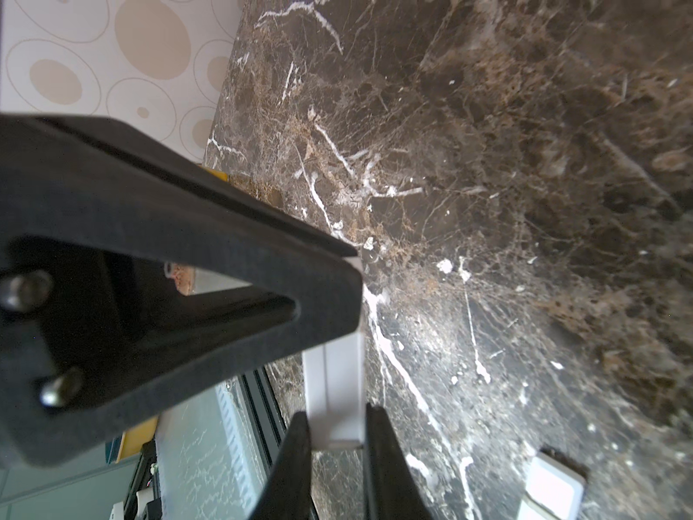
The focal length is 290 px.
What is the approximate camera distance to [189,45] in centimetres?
48.6

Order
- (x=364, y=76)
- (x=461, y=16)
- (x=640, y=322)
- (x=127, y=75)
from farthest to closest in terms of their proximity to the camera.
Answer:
1. (x=127, y=75)
2. (x=364, y=76)
3. (x=461, y=16)
4. (x=640, y=322)

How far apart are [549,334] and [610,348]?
0.021 metres

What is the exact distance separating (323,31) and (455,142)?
0.648ft

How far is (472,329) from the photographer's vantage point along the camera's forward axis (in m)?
0.161

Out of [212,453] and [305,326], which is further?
[212,453]

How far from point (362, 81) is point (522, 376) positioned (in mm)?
221

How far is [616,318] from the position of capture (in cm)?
12.0

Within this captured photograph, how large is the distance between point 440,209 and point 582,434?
0.119 m

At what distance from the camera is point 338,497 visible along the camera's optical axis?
226mm

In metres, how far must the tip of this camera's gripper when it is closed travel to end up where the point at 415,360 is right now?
0.101

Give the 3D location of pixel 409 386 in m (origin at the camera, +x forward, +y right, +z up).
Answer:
(0.187, 0.040, -0.075)

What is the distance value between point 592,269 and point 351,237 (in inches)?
5.88

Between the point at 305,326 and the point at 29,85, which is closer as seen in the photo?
the point at 305,326

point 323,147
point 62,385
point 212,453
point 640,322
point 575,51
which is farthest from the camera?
point 212,453

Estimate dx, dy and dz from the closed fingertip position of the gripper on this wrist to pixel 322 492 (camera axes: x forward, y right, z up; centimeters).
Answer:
(14.4, -1.8, -12.8)

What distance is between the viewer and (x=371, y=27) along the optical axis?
233mm

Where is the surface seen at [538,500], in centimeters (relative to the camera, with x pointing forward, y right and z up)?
(12.9, 8.3, -9.7)

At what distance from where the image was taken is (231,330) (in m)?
0.071

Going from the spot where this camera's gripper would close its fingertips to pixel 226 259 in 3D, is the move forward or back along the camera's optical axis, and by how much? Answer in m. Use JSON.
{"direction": "back", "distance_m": 0.038}

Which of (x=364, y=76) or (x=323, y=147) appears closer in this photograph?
(x=364, y=76)

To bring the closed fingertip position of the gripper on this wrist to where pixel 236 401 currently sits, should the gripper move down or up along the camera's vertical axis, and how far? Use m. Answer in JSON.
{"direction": "down", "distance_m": 0.112}

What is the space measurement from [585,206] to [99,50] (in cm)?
64.0

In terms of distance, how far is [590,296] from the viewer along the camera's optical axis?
12.6 cm

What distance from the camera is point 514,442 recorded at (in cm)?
14.3

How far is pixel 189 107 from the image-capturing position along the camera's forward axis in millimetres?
538

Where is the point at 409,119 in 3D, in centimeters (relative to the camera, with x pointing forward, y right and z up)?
(20.1, 4.3, 9.0)
